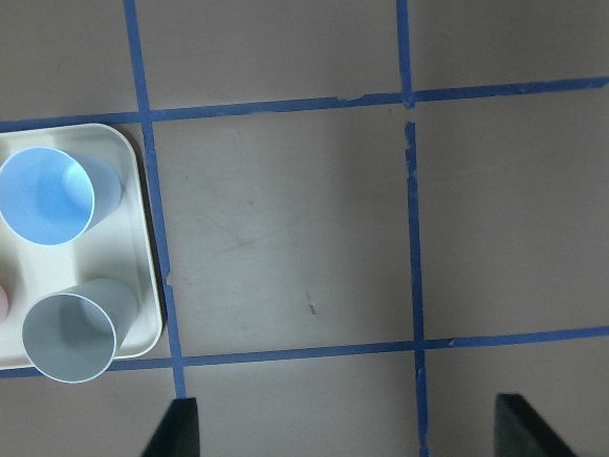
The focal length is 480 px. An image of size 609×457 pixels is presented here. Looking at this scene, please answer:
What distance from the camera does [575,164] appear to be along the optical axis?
1.461 feet

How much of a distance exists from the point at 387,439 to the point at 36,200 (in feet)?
1.320

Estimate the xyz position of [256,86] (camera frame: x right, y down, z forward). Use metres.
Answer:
(-0.043, -0.126, 0.430)

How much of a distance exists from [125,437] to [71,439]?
0.055m

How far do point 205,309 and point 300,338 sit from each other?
9.6cm

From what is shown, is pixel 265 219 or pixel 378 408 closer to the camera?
pixel 265 219

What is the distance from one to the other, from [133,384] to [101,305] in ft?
0.445

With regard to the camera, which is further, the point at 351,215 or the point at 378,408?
the point at 378,408

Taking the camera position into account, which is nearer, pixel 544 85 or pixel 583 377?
pixel 544 85

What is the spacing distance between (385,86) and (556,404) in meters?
0.362

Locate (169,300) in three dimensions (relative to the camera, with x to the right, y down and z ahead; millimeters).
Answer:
(-129, 69, 465)

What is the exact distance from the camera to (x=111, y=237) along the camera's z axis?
1.488ft

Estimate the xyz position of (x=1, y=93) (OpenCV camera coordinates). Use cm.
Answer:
(-26.9, -12.0, 43.1)

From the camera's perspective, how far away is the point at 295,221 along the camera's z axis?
45.4cm

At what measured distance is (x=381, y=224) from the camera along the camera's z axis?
1.492 feet

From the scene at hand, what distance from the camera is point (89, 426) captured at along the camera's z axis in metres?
0.490

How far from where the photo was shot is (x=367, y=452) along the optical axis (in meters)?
0.499

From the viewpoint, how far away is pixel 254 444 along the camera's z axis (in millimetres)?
496

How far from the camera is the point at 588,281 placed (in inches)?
18.39

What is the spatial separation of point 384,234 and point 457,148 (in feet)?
0.337

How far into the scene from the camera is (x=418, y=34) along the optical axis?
423 millimetres
